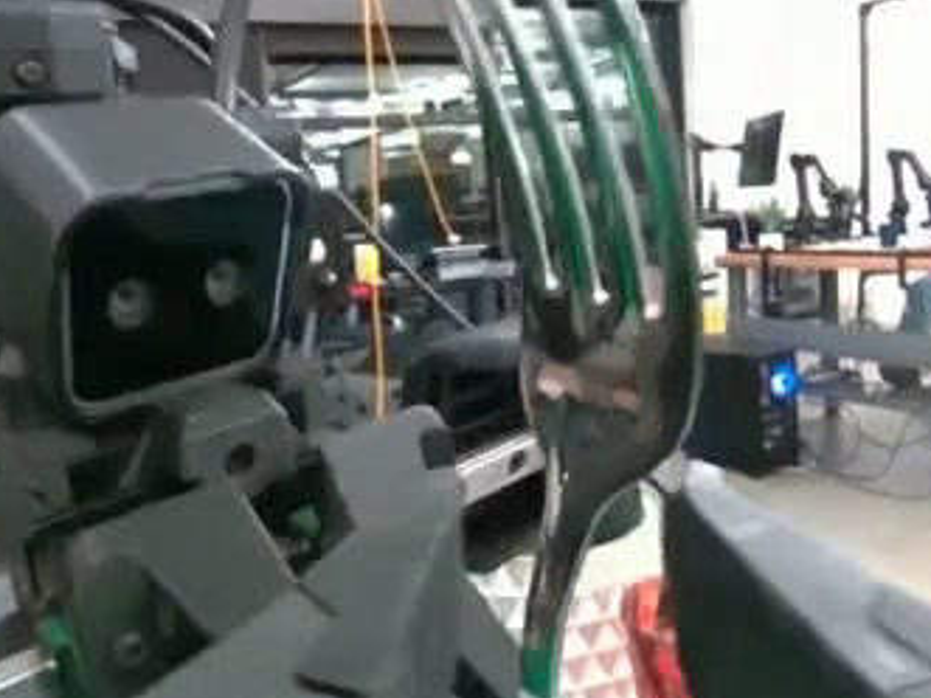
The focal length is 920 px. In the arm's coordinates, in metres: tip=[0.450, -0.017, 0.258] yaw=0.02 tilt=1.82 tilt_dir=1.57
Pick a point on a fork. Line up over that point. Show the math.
Fork: at (572, 285)
Where the gripper would land: (587, 516)
Offset right in the picture ≈ 0.000 m
Offset up in the picture ≈ -0.005 m, after correcting for the viewing angle (in raw pixels, the point is above the landing spot)
Picture right, in the arm's axes = (cos(yaw), sin(yaw)) = (cos(0.02), sin(0.02)) = (1.000, 0.020)
Picture up, in the arm's axes = (-sin(yaw), cos(yaw)) = (-0.020, 1.000)
Move = offset right · picture right + offset up · picture up = 0.000 · (1.000, 0.020) + (-0.005) · (-0.020, 1.000) = (0.000, -0.005) m
New position = tip + move = (0.450, -0.017) + (0.000, -0.005) = (0.450, -0.022) m
Length of the move = √(0.000² + (-0.005)²) = 0.005 m
Lined up before moving (within 0.02 m)? 0.005 < 0.02, so yes
